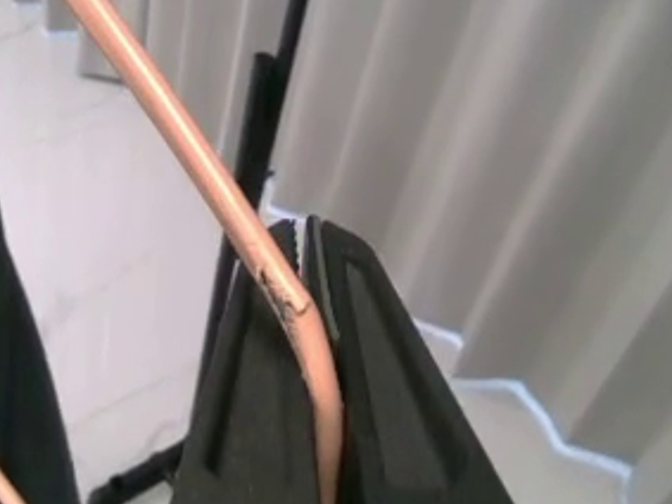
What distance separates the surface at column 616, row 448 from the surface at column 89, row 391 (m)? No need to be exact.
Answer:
Looks like 1.0m.
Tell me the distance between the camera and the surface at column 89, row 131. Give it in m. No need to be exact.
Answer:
It's about 1.9m away.
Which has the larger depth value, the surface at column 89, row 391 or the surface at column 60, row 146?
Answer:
The surface at column 60, row 146 is farther.
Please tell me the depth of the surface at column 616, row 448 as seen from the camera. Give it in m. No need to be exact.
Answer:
I'd say 1.5m.
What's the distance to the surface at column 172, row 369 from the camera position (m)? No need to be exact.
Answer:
About 1.4m.
